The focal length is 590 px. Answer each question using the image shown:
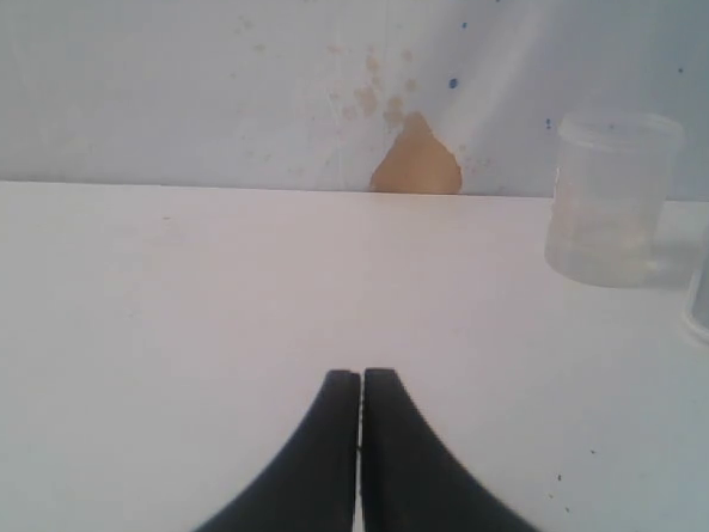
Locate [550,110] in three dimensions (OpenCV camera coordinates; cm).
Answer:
(22.8, -18.1, 68.3)

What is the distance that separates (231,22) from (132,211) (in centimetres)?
23.7

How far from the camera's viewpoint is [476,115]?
0.69m

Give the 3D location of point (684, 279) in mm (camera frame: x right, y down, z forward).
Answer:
(298, 12, 539)

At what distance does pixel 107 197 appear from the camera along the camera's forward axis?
0.69 m

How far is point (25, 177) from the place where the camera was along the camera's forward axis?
2.439 feet

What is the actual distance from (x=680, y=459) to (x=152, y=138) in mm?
626

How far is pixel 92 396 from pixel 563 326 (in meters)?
0.34

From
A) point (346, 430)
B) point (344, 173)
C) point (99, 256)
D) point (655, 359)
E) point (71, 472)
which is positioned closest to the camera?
point (346, 430)

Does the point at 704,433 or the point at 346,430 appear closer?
the point at 346,430

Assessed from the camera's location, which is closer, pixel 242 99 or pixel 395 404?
pixel 395 404

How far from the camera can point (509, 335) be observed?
1.485 feet

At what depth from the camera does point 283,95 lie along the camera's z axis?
0.68 metres

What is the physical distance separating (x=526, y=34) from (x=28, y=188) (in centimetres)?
60.6

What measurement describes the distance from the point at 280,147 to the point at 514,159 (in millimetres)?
286

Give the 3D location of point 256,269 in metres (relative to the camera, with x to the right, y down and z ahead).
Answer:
(-0.090, 0.003, 0.540)

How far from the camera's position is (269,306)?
1.590ft

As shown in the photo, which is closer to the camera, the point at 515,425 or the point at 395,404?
the point at 395,404

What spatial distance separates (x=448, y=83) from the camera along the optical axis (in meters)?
0.67

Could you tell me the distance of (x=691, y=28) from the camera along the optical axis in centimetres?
63.2

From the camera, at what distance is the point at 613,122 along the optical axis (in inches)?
21.06

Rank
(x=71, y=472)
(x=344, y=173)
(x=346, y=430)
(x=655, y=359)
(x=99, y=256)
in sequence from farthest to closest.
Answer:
(x=344, y=173), (x=99, y=256), (x=655, y=359), (x=71, y=472), (x=346, y=430)

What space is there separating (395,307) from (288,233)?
178mm
